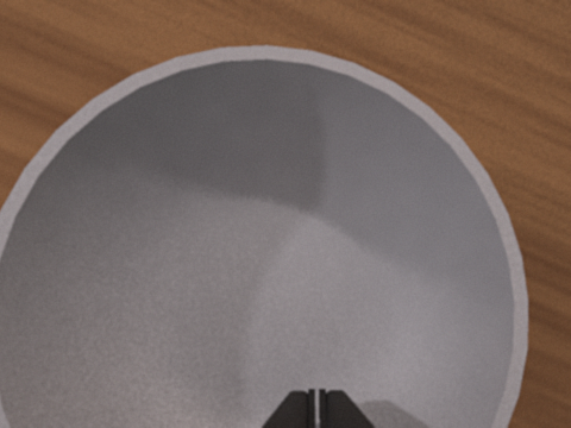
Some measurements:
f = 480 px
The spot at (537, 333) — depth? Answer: 12.5 cm
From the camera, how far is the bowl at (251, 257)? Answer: 12.1 cm
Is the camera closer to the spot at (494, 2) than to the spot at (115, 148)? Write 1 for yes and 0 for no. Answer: 0
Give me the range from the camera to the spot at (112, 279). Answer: 11.4 cm
